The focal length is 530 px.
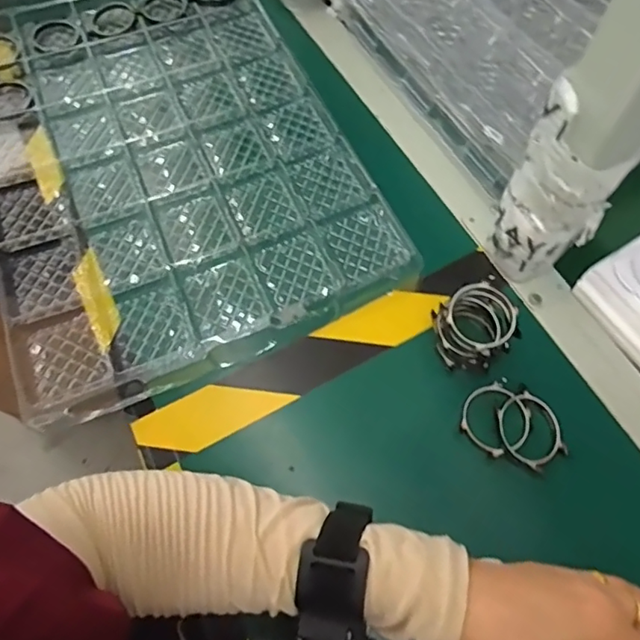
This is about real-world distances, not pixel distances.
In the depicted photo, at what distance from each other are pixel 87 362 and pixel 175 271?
0.300 feet

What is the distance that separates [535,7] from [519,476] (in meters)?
0.415

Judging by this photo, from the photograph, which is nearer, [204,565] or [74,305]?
[204,565]

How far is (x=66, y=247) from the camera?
43.1 centimetres

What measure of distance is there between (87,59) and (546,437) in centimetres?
53.5

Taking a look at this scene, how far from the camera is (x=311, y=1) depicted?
552mm

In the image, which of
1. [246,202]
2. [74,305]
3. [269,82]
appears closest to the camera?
[74,305]

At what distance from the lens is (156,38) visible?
525 mm

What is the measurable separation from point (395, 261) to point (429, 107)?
0.157 m

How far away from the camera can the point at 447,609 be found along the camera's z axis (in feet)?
0.852

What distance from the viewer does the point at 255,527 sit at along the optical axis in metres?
0.286

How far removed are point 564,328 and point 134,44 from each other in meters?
0.486

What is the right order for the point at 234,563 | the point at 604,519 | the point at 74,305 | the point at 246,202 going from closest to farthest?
the point at 234,563 < the point at 604,519 < the point at 74,305 < the point at 246,202

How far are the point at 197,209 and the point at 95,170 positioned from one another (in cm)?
10.6

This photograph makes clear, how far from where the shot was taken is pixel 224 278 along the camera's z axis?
16.47 inches

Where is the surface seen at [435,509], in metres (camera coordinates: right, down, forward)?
(0.076, 0.122, 0.356)

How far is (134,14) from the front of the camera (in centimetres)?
52.9

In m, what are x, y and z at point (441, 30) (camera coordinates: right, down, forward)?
(0.107, -0.254, 0.448)

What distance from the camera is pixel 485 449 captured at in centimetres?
36.4

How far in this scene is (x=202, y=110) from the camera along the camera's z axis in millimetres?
495

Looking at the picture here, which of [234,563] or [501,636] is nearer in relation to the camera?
[501,636]

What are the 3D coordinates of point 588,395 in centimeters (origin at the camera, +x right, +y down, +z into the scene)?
(19.6, 5.3, 38.9)
